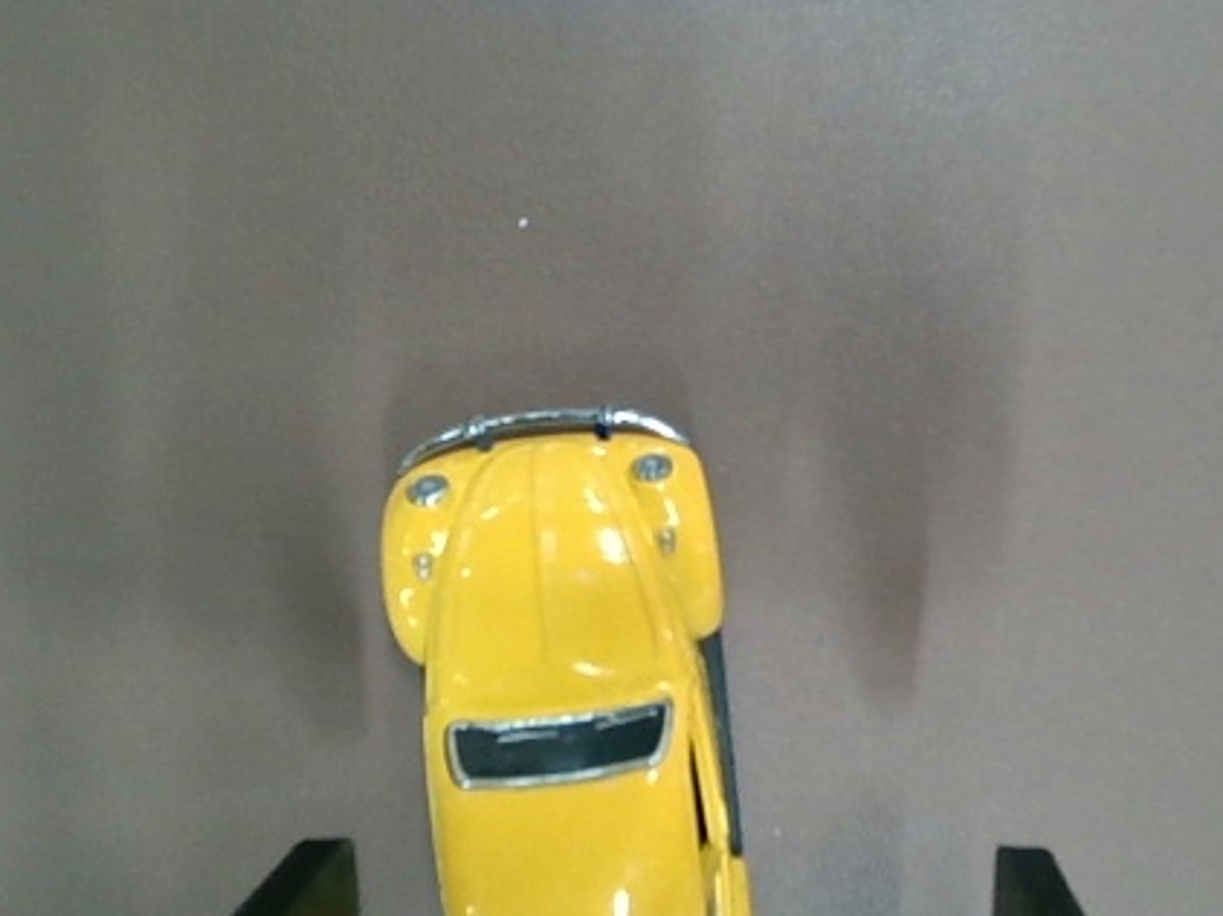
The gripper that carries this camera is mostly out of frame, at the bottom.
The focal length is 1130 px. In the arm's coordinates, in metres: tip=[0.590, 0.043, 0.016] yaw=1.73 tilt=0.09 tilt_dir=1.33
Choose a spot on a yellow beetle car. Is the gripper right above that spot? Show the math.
Yellow beetle car: at (552, 563)
Spot straight below the gripper: (686, 873)
Gap right in the image ≈ -0.016 m
Gap up in the image ≈ 0.050 m
Image right, in the arm's axes = (cos(yaw), sin(yaw)) = (cos(1.73), sin(1.73)) = (-0.159, 0.987)
Image up, in the arm's axes = (-sin(yaw), cos(yaw)) = (-0.987, -0.159)
Move = gap right × image right + gap up × image up = -0.016 × (-0.159, 0.987) + 0.050 × (-0.987, -0.159) = (-0.047, -0.024) m
New position = tip + move = (0.590, 0.043) + (-0.047, -0.024) = (0.543, 0.019) m
Distance to move = √((-0.047)² + (-0.024)²) = 0.053 m
Lined up (within 0.02 m)? 0.053 ≥ 0.02, so no
